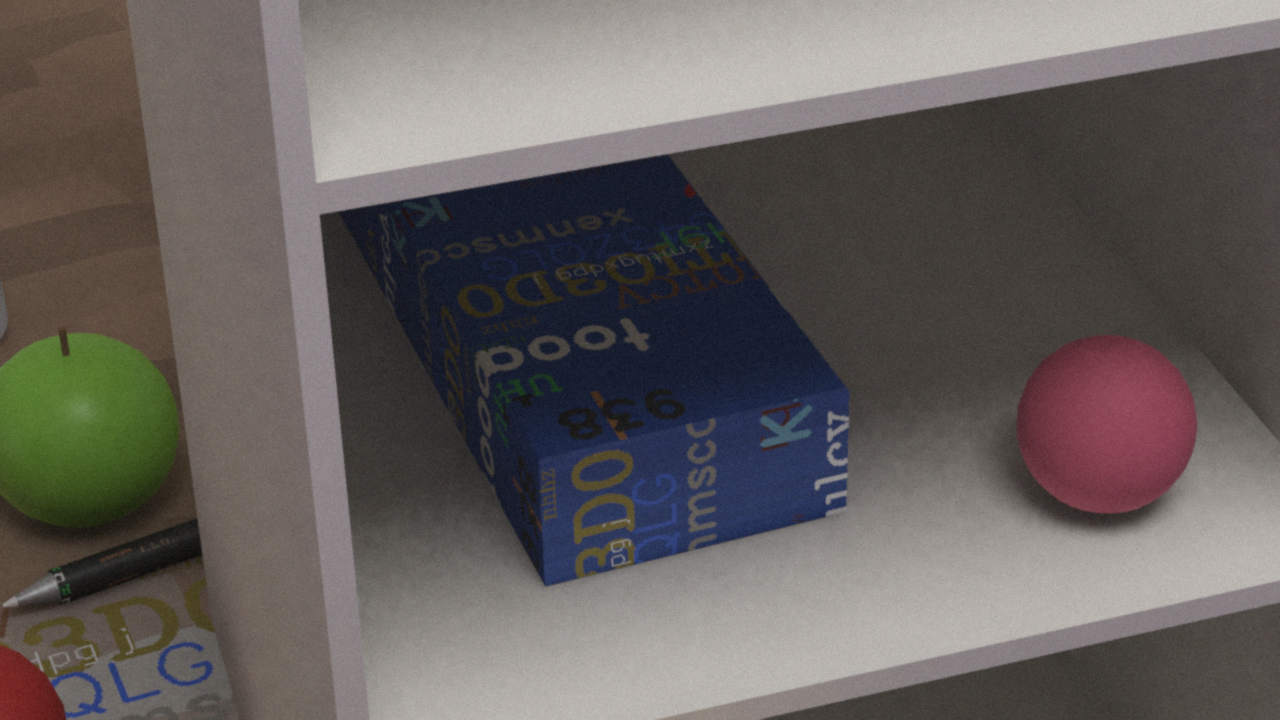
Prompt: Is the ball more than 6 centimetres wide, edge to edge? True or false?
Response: False

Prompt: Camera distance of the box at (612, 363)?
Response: The camera sees the box at (612, 363) at a depth of 67.1 centimetres.

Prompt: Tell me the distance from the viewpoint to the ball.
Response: The ball appears at a camera distance of 65.2 centimetres.

